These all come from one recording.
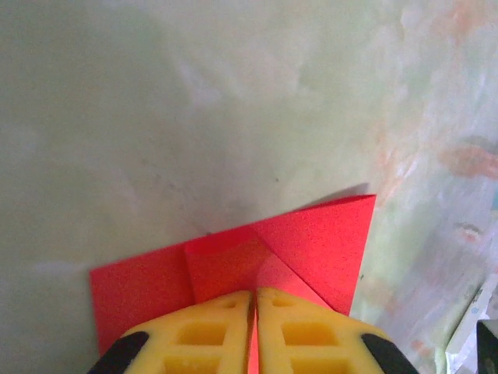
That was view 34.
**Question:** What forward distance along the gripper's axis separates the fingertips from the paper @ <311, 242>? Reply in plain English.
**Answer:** 1.1 centimeters along the approach axis.

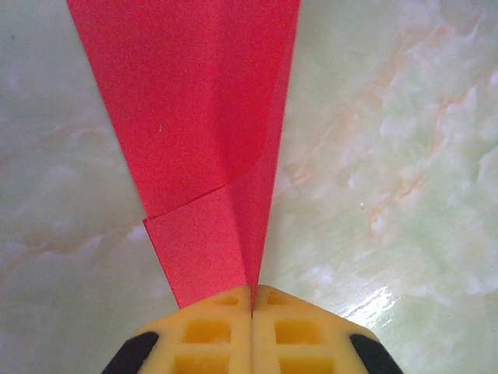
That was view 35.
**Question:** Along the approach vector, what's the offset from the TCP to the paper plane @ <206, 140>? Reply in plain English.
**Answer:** Roughly 4.3 centimeters ahead of the tips.

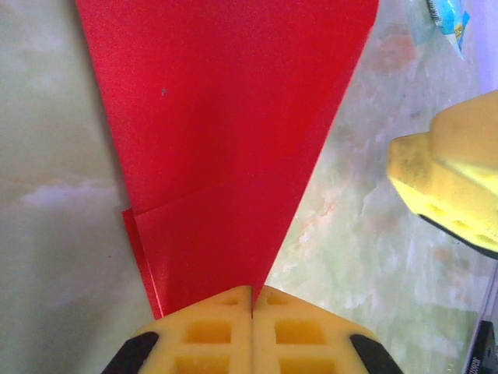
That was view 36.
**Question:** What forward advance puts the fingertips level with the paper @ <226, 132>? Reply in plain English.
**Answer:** The paper @ <226, 132> is 2.4 centimeters ahead.

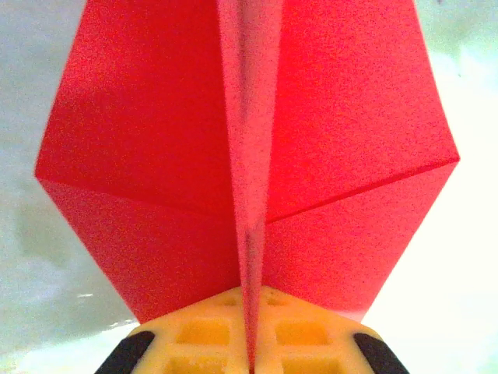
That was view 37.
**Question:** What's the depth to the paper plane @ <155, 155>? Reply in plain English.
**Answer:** I'd estimate 7.2 centimeters.

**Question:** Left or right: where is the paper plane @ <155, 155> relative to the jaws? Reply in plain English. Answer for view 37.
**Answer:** Left!

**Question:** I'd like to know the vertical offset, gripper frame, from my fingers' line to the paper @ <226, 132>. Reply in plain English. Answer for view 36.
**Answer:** Roughly 4.0 centimeters up.

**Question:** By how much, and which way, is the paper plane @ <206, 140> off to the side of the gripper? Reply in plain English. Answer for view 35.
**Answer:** It comes to 1.8 centimeters left.

